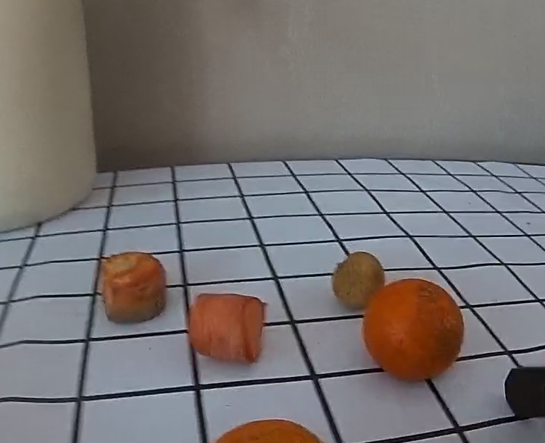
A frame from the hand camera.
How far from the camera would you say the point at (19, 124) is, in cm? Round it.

About 32cm.

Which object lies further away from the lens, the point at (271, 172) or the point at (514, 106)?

The point at (514, 106) lies farther out.

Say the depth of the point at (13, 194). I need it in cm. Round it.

The depth is 33cm.

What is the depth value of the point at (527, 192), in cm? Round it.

Estimated at 45cm.

